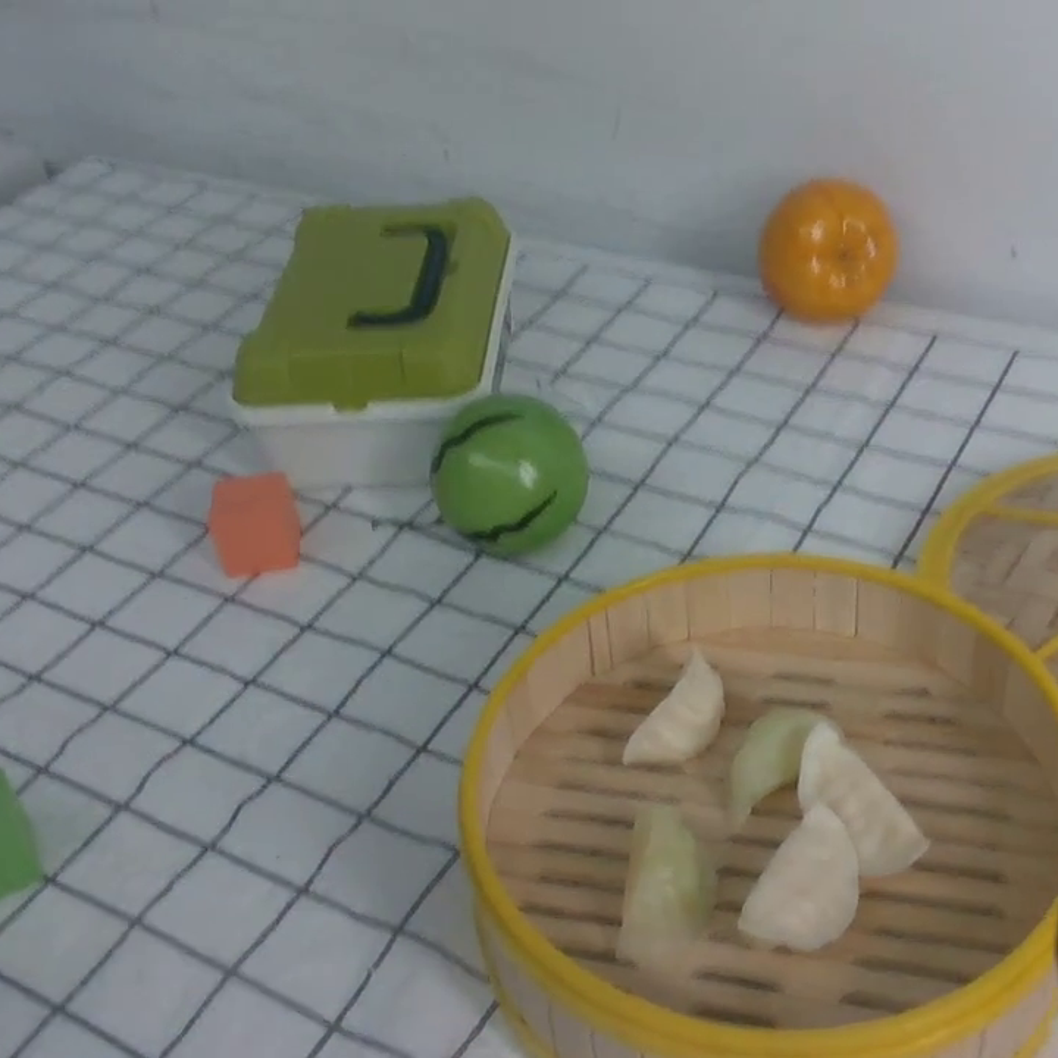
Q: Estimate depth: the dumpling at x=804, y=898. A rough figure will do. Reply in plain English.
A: The camera's distance to the dumpling at x=804, y=898 comes out to 45 cm.
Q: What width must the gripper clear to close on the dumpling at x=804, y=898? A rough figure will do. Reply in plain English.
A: To fit around the dumpling at x=804, y=898, the fingers should spread 3 cm.
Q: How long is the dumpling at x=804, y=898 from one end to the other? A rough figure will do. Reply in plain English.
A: A ruler laid along the dumpling at x=804, y=898 would read about 5 cm.
